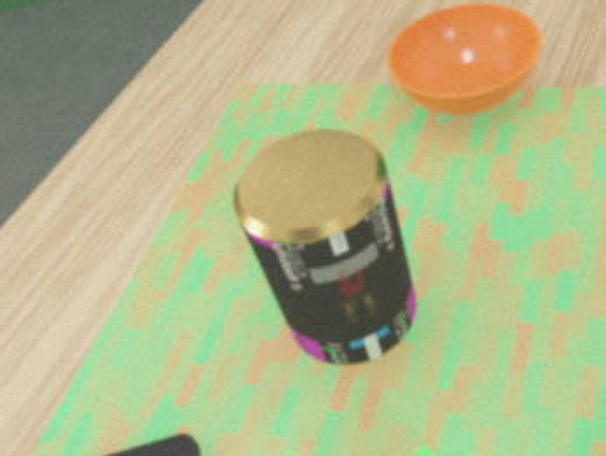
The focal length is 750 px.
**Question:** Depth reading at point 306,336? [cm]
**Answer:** 39.1

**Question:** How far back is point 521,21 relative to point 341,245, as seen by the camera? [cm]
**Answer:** 18.8

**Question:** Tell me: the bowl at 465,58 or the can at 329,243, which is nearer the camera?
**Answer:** can

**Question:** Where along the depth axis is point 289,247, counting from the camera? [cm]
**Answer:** 33.3

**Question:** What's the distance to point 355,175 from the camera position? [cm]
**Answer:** 34.3

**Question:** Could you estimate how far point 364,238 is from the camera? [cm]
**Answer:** 33.8

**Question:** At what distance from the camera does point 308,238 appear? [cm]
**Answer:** 32.8

